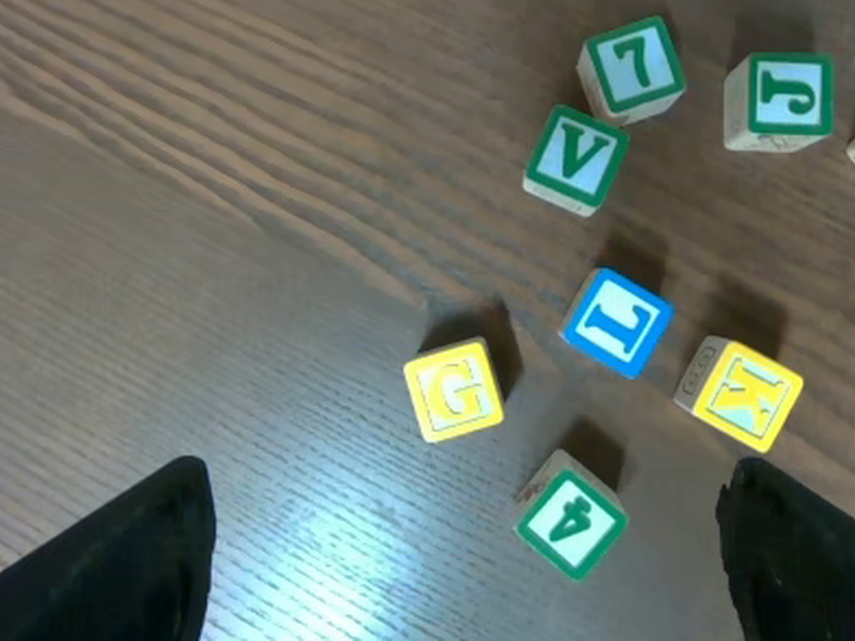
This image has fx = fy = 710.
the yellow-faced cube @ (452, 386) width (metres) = 0.031
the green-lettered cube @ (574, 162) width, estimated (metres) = 0.031
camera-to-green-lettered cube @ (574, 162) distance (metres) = 0.257
